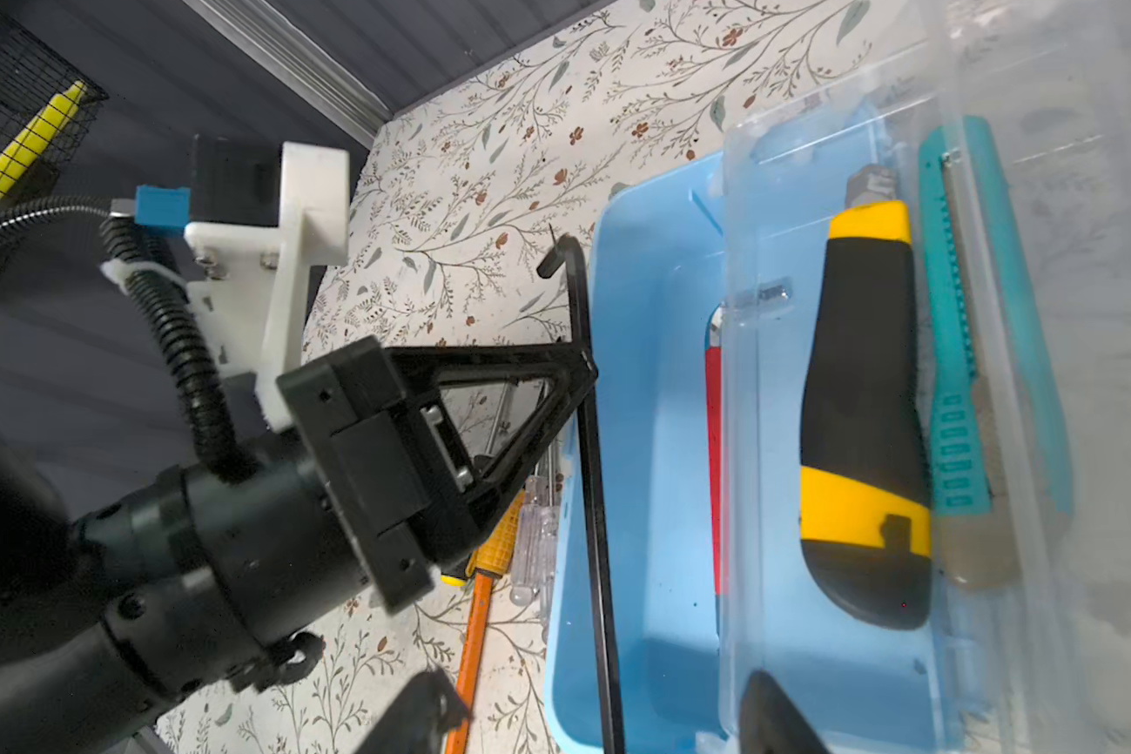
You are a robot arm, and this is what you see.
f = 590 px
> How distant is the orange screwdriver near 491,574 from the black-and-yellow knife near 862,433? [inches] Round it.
Approximately 10 in
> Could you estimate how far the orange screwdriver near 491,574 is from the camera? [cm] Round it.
Approximately 37 cm
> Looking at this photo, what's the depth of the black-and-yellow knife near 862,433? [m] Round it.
Approximately 0.19 m
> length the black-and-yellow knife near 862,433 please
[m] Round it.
Approximately 0.16 m
